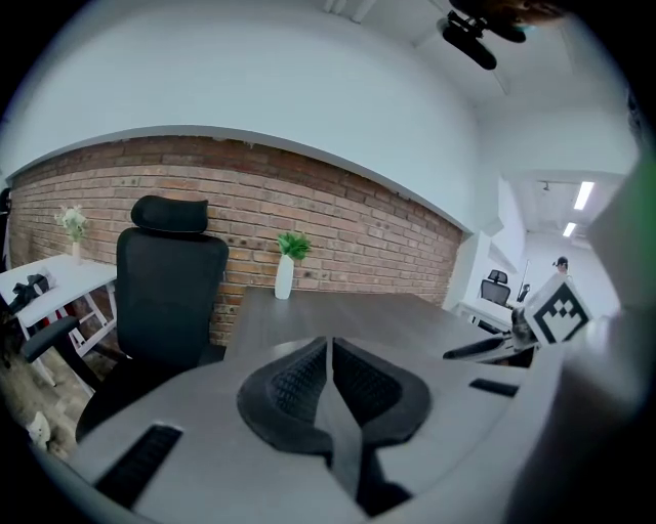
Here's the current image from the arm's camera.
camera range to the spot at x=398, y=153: 71.5 cm.
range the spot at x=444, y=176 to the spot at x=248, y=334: 145.0 cm.
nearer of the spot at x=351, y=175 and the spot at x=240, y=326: The spot at x=240, y=326.
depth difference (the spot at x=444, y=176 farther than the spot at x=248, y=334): 48.9 cm.
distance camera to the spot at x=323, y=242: 81.9 cm.
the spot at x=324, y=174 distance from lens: 74.2 cm.
